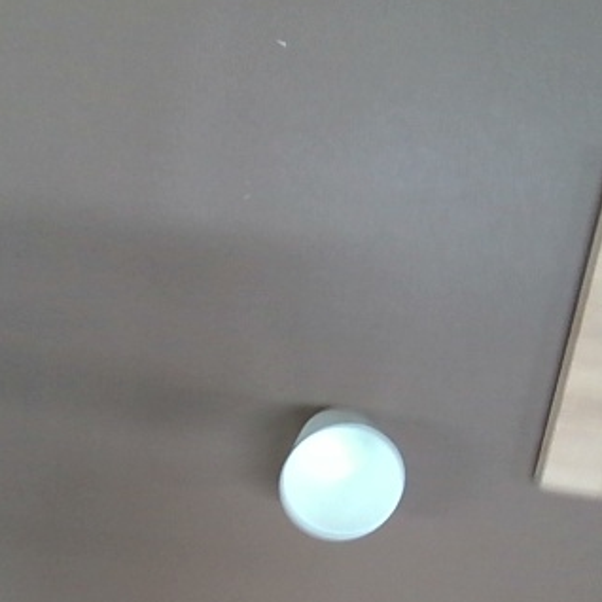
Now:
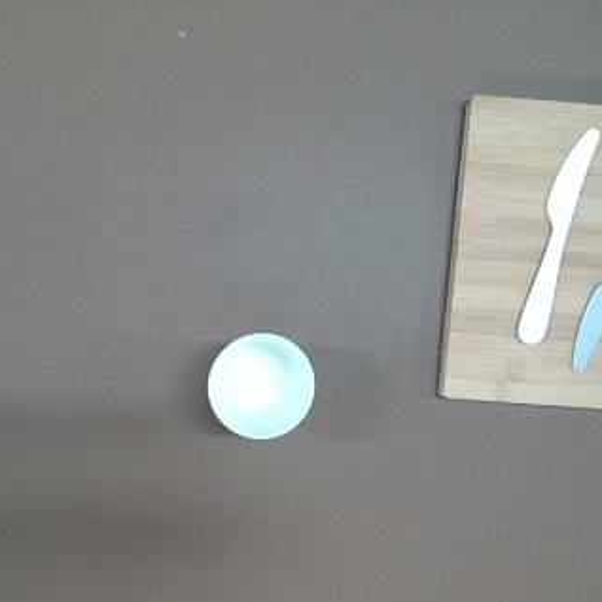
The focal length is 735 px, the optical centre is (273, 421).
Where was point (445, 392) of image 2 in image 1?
[543, 479]
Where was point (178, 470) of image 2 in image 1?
[239, 534]
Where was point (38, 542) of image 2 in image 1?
[85, 592]
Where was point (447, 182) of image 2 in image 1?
[580, 244]
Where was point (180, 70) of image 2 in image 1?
[277, 88]
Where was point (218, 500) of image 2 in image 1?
[279, 569]
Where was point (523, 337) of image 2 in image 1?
out of view
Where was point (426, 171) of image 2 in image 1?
[557, 229]
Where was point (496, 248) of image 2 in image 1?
out of view
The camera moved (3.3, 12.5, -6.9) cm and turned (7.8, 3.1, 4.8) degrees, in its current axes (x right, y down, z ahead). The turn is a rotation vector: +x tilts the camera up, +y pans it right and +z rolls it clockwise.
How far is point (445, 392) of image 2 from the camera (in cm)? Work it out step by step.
Same point in image 1: (543, 479)
Lens distortion: small
With the camera's turn undone = (543, 479) rotated by (-7.8, -3.1, -4.8) degrees = (511, 558)
Shift in y = 558 - 392 = 166 px
Pixels from centre = 558 - 421 = 137 px
Depth = (focal length × move down - pixels from centre × move ahead) / shift = (735 × 12.5 - 137 × (-6.9)) / 166 = (9187.5 - (-945.3)) / 166 = 10132.8 / 166 = 61.0 cm
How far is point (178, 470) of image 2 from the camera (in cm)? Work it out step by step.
Same point in image 1: (239, 534)
Lens distortion: small
With the camera's turn undone = (239, 534) rotated by (-7.8, -3.1, -4.8) degrees = (212, 644)
Shift in y = 644 - 470 = 174 px
Pixels from centre = 644 - 421 = 223 px
Depth = (focal length × move down - pixels from centre × move ahead) / shift = (735 × 12.5 - 223 × (-6.9)) / 174 = (9187.5 - (-1538.7)) / 174 = 10726.2 / 174 = 61.6 cm
